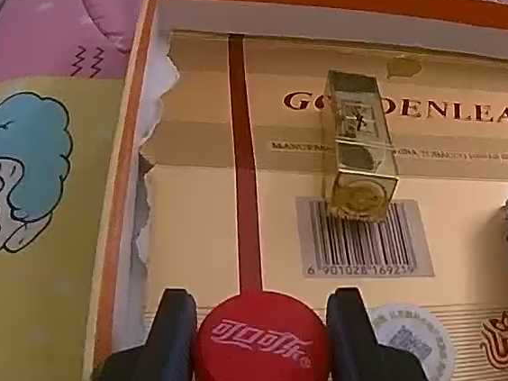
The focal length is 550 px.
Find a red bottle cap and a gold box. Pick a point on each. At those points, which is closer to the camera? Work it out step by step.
Red bottle cap: pixel (262, 348), depth ≈ 10.4 cm
Gold box: pixel (362, 172), depth ≈ 15.2 cm
Comparison: 10.4 < 15.2
Closer: red bottle cap
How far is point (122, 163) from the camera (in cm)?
14.6
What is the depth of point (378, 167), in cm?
15.5
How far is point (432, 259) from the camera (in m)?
0.16
